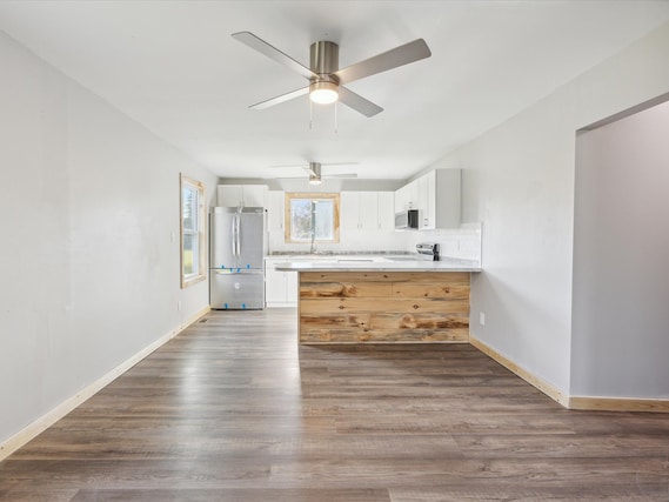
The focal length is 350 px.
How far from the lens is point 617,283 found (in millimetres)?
2435

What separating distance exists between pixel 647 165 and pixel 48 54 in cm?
384

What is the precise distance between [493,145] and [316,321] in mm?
2558

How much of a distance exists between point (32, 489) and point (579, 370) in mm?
3258

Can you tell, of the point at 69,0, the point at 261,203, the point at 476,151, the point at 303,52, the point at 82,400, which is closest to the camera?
the point at 69,0

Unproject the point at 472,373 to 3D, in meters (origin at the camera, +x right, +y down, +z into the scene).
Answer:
(1.20, 1.07, 3.10)

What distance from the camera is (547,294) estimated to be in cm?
271

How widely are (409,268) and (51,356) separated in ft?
10.2

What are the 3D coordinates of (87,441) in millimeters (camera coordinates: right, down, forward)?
(-1431, 1102, 1948)

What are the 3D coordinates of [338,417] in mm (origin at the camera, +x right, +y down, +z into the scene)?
(18, 1089, 2268)

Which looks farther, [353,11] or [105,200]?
[105,200]

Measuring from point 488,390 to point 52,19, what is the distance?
359 centimetres

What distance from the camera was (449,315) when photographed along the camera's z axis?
13.0 ft

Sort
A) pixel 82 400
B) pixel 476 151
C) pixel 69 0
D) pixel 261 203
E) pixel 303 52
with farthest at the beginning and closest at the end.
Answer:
pixel 261 203, pixel 476 151, pixel 82 400, pixel 303 52, pixel 69 0

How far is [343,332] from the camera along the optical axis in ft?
12.6

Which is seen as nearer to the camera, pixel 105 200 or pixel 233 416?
pixel 233 416

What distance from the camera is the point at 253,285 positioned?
5.61 m

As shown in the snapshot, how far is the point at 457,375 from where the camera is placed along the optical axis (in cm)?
305

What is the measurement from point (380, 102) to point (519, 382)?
254cm

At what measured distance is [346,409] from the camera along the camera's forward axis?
7.81ft

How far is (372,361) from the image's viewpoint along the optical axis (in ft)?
11.0

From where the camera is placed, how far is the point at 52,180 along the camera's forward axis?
2118 mm

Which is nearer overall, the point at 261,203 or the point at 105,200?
the point at 105,200
